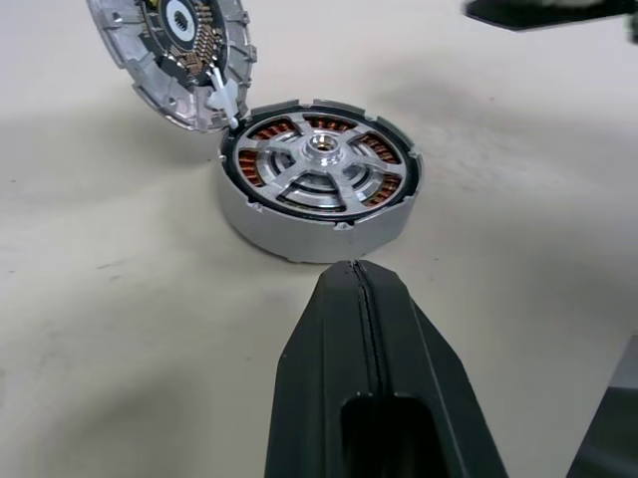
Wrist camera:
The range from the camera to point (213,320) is 14.6 centimeters.
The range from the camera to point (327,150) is 18.2 centimeters.
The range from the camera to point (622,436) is 13.3 centimeters.
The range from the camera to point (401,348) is 6.4 centimeters.
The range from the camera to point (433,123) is 25.4 centimeters.
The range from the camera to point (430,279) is 16.9 centimeters.
